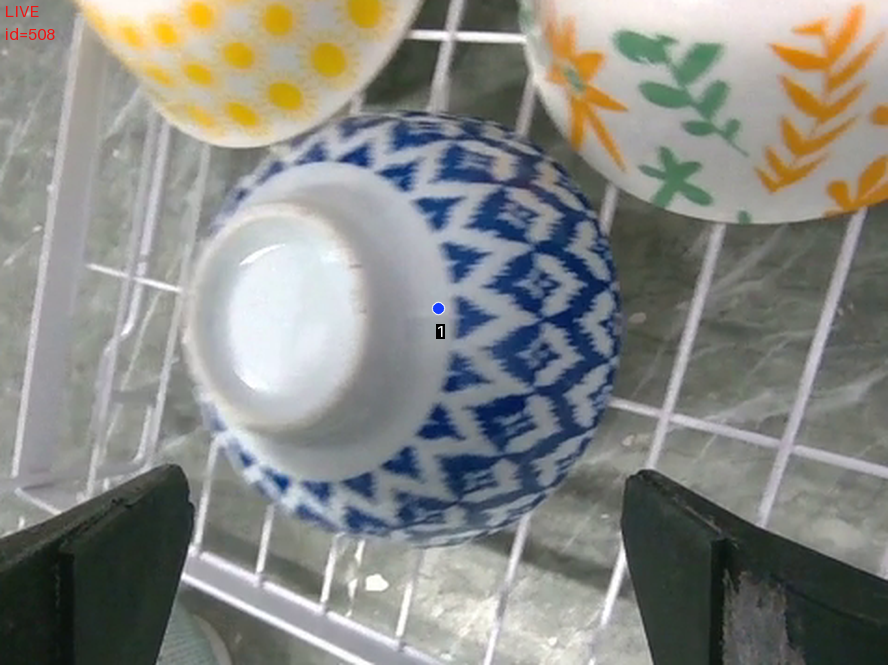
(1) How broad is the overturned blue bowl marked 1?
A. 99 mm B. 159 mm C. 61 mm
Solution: A. 99 mm
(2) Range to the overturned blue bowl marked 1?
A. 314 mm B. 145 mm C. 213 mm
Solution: B. 145 mm
